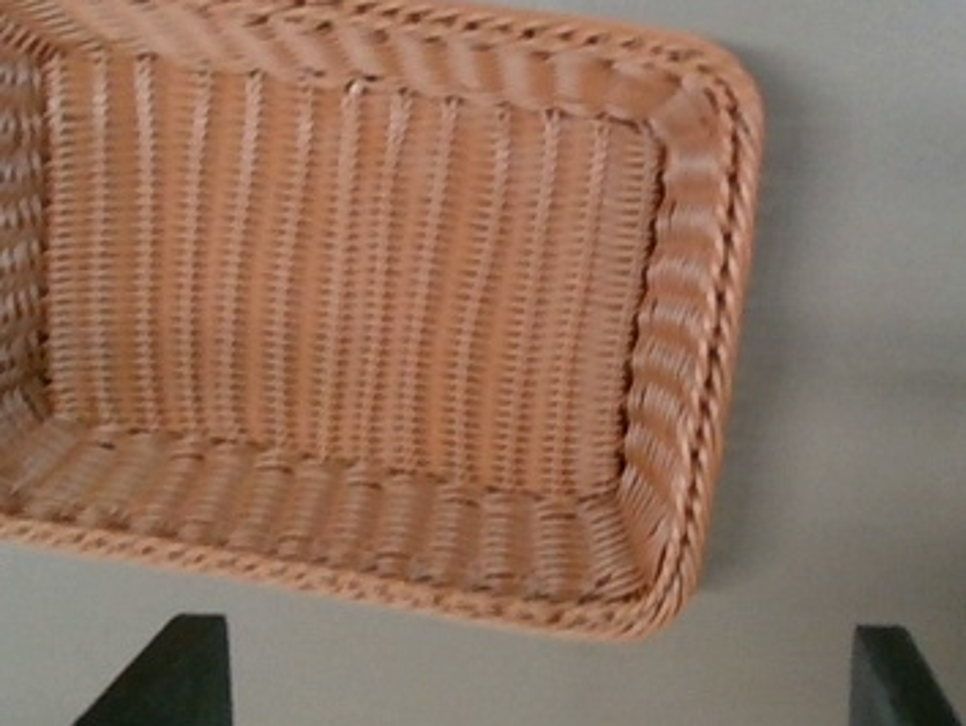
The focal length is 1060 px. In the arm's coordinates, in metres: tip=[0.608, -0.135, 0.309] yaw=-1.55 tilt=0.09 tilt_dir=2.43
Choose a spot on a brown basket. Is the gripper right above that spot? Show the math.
Brown basket: at (317, 285)
Going straight down, the gripper lands at: (626, 317)
Error right in the image ≈ -0.138 m
Error up in the image ≈ 0.016 m
Image right, in the arm's axes = (cos(yaw), sin(yaw)) = (cos(-1.55), sin(-1.55)) = (0.021, -1.000)
Image up, in the arm's axes = (-sin(yaw), cos(yaw)) = (1.000, 0.021)
Move = error right × image right + error up × image up = -0.138 × (0.021, -1.000) + 0.016 × (1.000, 0.021) = (0.013, 0.138) m
New position = tip + move = (0.608, -0.135) + (0.013, 0.138) = (0.621, 0.003) m
Distance to move = √(0.013² + 0.138²) = 0.139 m
Lined up (within 0.02 m)? 0.139 ≥ 0.02, so no
